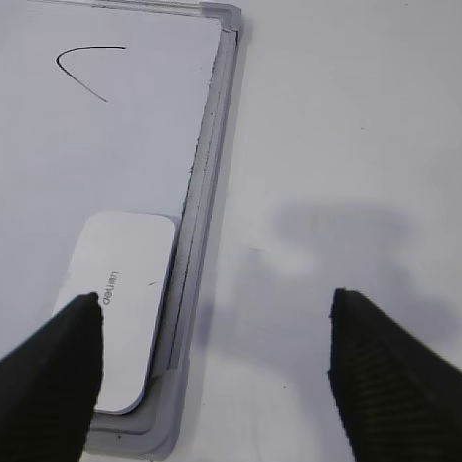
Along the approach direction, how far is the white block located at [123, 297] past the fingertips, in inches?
5.8
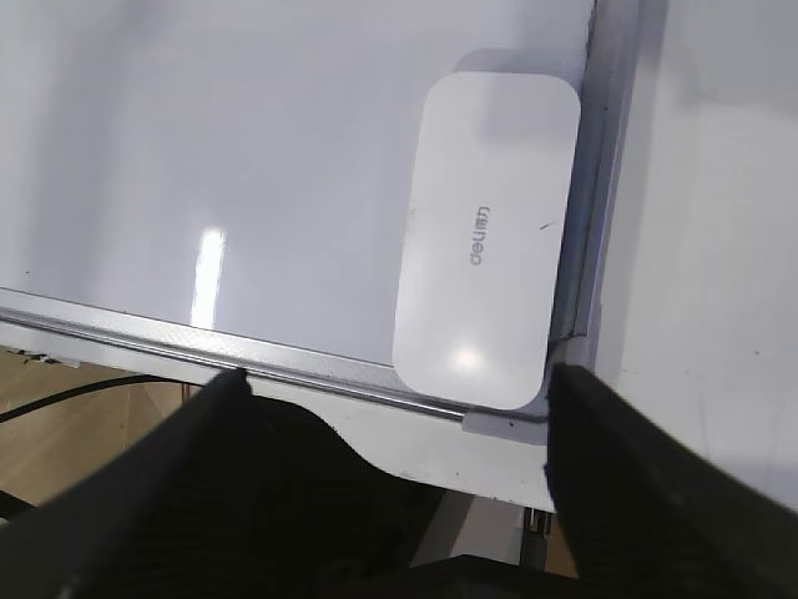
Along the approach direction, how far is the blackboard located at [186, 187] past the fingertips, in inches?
8.0
